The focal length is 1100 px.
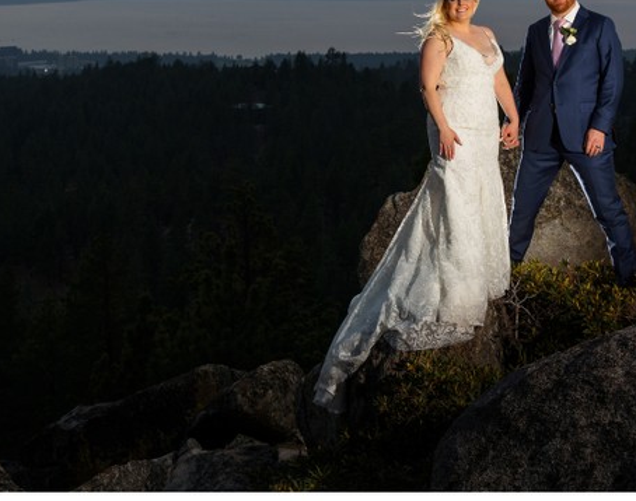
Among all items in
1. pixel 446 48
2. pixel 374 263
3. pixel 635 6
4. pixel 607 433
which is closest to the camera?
pixel 607 433

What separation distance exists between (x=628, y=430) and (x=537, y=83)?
3.37 m

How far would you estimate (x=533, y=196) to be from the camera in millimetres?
9701

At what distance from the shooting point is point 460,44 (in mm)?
8699

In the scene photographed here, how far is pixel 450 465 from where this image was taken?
25.6 ft

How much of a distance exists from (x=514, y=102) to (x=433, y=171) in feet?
3.07

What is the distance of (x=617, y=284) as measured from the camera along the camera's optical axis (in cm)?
1030

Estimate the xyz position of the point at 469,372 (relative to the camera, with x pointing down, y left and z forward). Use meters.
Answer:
(1.03, -1.28, 9.31)

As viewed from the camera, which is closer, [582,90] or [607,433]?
[607,433]

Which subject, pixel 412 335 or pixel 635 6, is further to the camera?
pixel 635 6

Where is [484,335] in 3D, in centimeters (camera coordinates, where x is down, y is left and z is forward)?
(74, -146, 973)

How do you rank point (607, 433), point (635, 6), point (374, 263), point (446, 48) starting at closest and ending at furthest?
1. point (607, 433)
2. point (446, 48)
3. point (374, 263)
4. point (635, 6)

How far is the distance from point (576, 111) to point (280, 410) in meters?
8.05

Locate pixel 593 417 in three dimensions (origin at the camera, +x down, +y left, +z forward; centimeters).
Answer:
(110, -181, 727)

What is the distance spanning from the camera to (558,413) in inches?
292

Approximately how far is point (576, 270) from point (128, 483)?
6.59 metres

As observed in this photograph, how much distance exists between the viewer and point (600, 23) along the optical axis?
899 centimetres

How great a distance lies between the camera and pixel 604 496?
708 centimetres

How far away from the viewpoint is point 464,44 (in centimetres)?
870

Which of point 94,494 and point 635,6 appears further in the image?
point 635,6

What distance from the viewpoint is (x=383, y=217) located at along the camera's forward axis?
1183cm

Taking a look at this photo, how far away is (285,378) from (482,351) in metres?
6.89

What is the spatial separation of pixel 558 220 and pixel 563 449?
473cm
